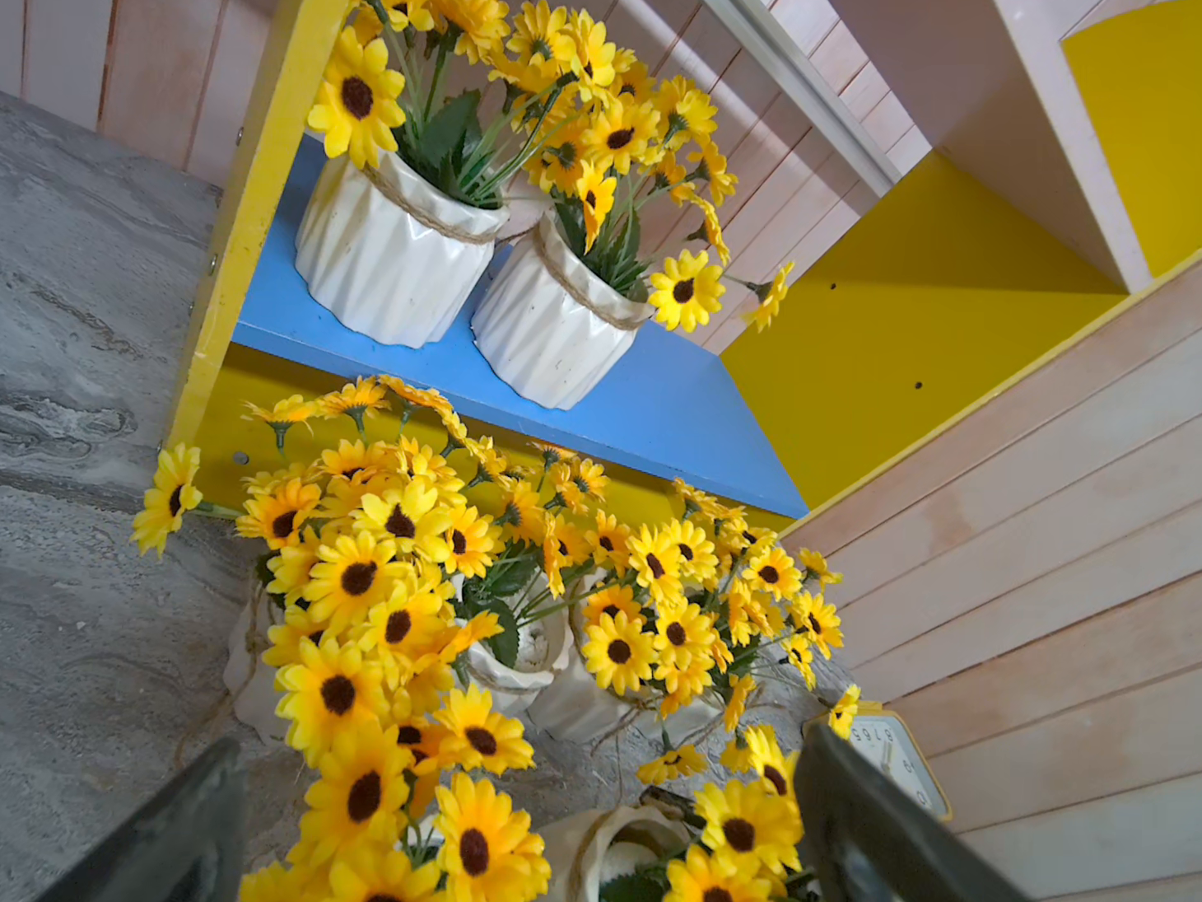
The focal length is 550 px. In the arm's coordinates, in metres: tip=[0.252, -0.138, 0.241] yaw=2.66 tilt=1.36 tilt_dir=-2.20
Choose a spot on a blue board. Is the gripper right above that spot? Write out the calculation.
Blue board: at (664, 418)
Going straight down, the gripper lands at: (350, 866)
Gap right in the picture ≈ 0.190 m
Gap up in the picture ≈ 0.297 m
Picture right, in the arm's axes = (cos(yaw), sin(yaw)) = (cos(2.66), sin(2.66)) = (-0.886, 0.463)
Picture up, in the arm's axes = (-sin(yaw), cos(yaw)) = (-0.463, -0.886)
Move = gap right × picture right + gap up × picture up = 0.190 × (-0.886, 0.463) + 0.297 × (-0.463, -0.886) = (-0.306, -0.175) m
New position = tip + move = (0.252, -0.138) + (-0.306, -0.175) = (-0.054, -0.313) m
Distance to move = √((-0.306)² + (-0.175)²) = 0.353 m
Lined up (within 0.02 m)? 0.353 ≥ 0.02, so no
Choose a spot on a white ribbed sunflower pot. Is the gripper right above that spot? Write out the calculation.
White ribbed sunflower pot: at (390, 244)
Going straight down, the gripper lands at: (350, 866)
Gap right in the picture ≈ -0.048 m (as if seen from straight overhead; perspective puts the point's pixel right of the landing spot)
Gap up in the picture ≈ 0.206 m
Picture right, in the arm's axes = (cos(yaw), sin(yaw)) = (cos(2.66), sin(2.66)) = (-0.886, 0.463)
Picture up, in the arm's axes = (-sin(yaw), cos(yaw)) = (-0.463, -0.886)
Move = gap right × picture right + gap up × picture up = -0.048 × (-0.886, 0.463) + 0.206 × (-0.463, -0.886) = (-0.053, -0.205) m
New position = tip + move = (0.252, -0.138) + (-0.053, -0.205) = (0.199, -0.343) m
Distance to move = √((-0.053)² + (-0.205)²) = 0.212 m
Lined up (within 0.02 m)? 0.212 ≥ 0.02, so no
